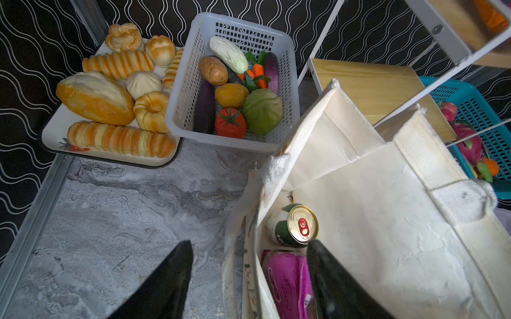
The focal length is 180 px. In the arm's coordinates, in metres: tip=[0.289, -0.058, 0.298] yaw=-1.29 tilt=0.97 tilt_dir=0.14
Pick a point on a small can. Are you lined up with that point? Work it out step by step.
Small can: at (291, 223)
Where the gripper would land, going straight down: (220, 251)
Error right in the picture ≈ 0.104 m
Error up in the picture ≈ 0.037 m
Picture right, in the arm's axes = (cos(yaw), sin(yaw)) = (cos(-1.29), sin(-1.29)) = (0.277, -0.961)
Picture up, in the arm's axes = (-sin(yaw), cos(yaw)) = (0.961, 0.277)
Move = error right × picture right + error up × picture up = 0.104 × (0.277, -0.961) + 0.037 × (0.961, 0.277) = (0.064, -0.090) m
Target = tip + move = (0.289, -0.058) + (0.064, -0.090) = (0.353, -0.148) m
Distance to move = √(0.064² + (-0.090)²) = 0.110 m
Lined up (within 0.02 m)? 0.110 ≥ 0.02, so no
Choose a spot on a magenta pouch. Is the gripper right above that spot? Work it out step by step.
Magenta pouch: at (284, 264)
Where the gripper would land, going straight down: (220, 251)
Error right in the picture ≈ 0.076 m
Error up in the picture ≈ -0.014 m
Picture right, in the arm's axes = (cos(yaw), sin(yaw)) = (cos(-1.29), sin(-1.29)) = (0.277, -0.961)
Picture up, in the arm's axes = (-sin(yaw), cos(yaw)) = (0.961, 0.277)
Move = error right × picture right + error up × picture up = 0.076 × (0.277, -0.961) + (-0.014) × (0.961, 0.277) = (0.008, -0.077) m
Target = tip + move = (0.289, -0.058) + (0.008, -0.077) = (0.297, -0.135) m
Distance to move = √(0.008² + (-0.077)²) = 0.077 m
Lined up (within 0.02 m)? 0.077 ≥ 0.02, so no
